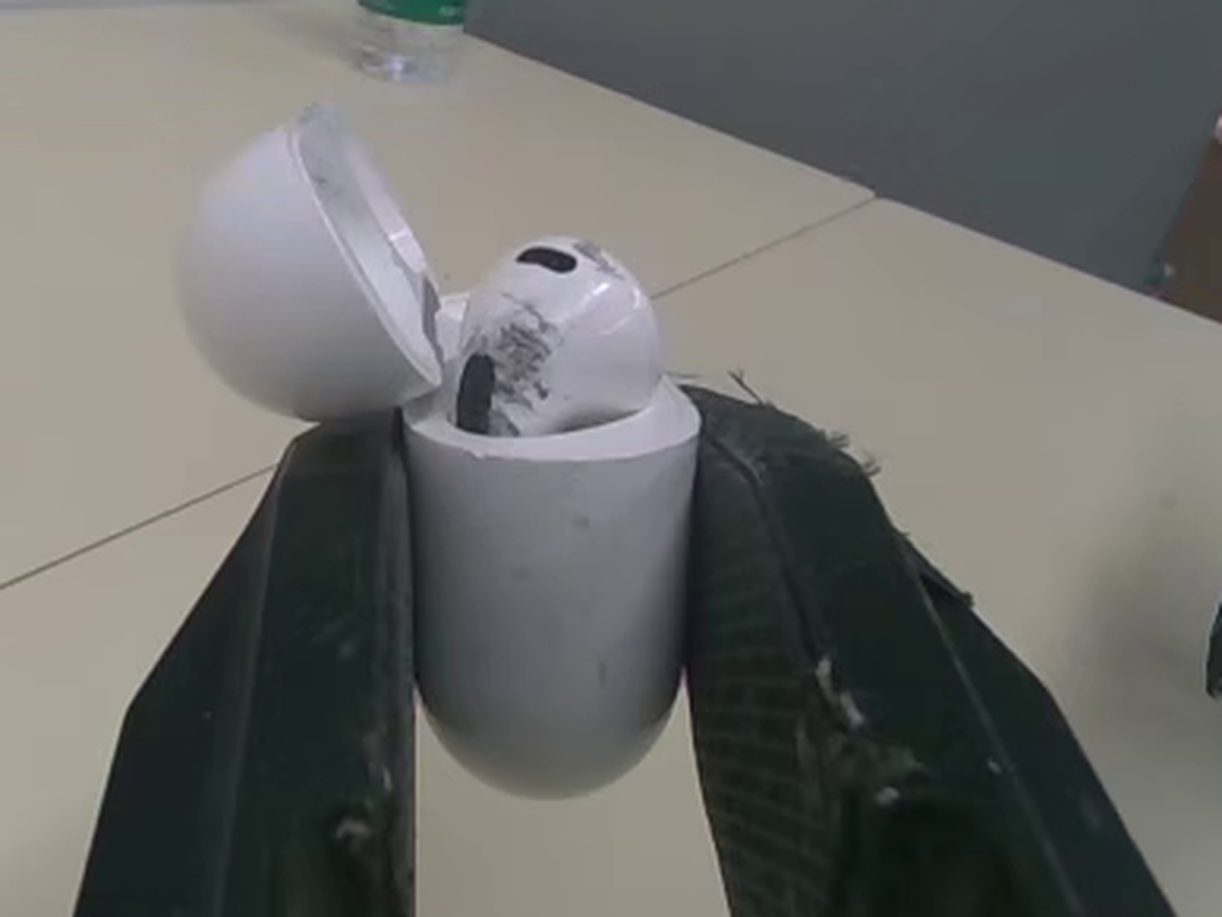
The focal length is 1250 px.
- what depth is the white earbud at (559,335) at
(in mm)
- ~82mm.
- What's the minimum gripper opening that fits around the white earbud at (559,335), in mm?
- ~13mm.
